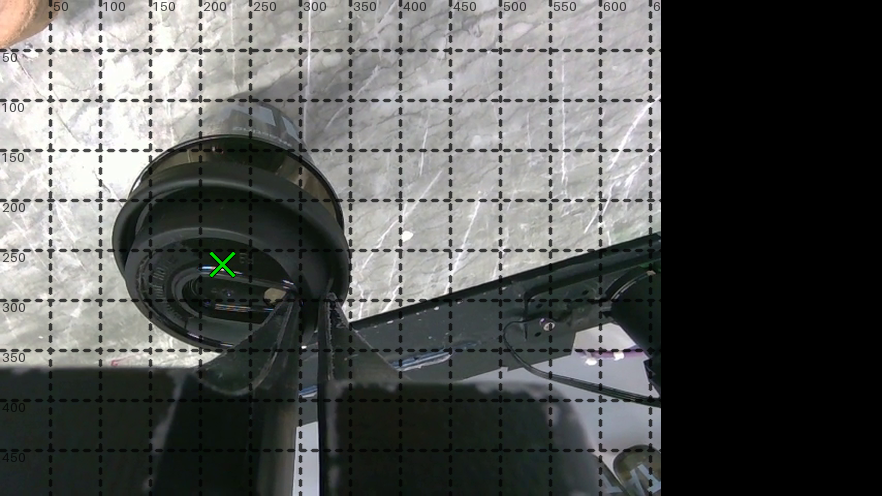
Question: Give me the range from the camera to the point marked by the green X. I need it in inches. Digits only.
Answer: 5.6

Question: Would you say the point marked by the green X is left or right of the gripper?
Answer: left

